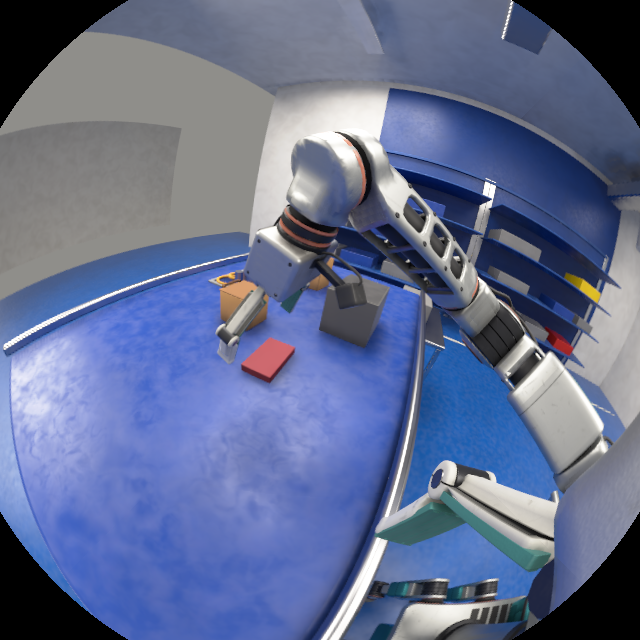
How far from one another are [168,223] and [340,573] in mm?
10434

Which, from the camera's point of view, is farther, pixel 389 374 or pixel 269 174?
pixel 269 174

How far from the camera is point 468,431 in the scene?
4.420ft

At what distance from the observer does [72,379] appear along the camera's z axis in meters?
0.254

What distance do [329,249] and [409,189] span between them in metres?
0.114

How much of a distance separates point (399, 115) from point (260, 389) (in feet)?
15.253

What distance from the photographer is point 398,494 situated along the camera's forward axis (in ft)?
0.744

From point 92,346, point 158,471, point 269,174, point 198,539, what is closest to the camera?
point 198,539

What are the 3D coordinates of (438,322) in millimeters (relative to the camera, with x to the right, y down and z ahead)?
(849, 18, 1459)

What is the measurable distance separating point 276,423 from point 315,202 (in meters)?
0.330

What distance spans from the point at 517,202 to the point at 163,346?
431.9 centimetres

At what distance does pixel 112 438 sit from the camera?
214 millimetres

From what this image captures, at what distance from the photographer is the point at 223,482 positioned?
232mm

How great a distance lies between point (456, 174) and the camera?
251.4 centimetres

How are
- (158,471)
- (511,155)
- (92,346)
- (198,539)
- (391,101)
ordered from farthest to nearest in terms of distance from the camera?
(391,101) → (511,155) → (92,346) → (158,471) → (198,539)

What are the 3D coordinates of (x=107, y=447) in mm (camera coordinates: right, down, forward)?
(-333, 200, 196)

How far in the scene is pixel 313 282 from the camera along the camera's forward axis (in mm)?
884

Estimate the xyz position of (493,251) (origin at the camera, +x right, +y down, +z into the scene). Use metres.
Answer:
(2.745, -1.084, 2.702)

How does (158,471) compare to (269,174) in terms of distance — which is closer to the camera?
(158,471)

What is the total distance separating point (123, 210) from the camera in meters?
5.157

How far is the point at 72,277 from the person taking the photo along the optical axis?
2.162 metres

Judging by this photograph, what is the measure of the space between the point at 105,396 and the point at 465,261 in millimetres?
628

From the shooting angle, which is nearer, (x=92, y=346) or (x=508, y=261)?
(x=92, y=346)
